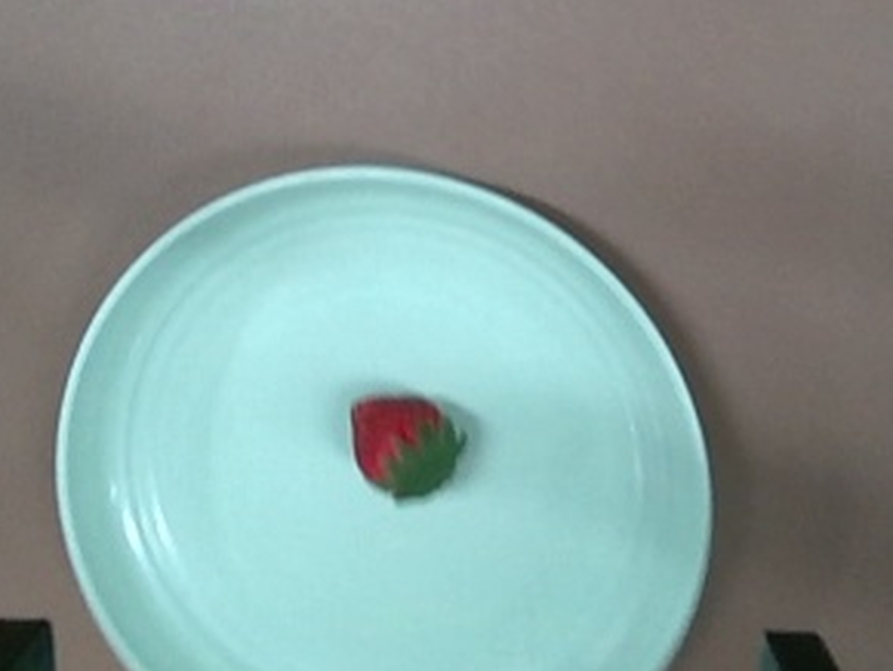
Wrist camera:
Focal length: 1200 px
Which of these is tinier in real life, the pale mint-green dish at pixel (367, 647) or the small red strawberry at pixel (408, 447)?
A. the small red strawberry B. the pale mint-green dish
A. the small red strawberry
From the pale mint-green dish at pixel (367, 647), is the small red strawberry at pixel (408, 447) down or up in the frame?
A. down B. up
B. up
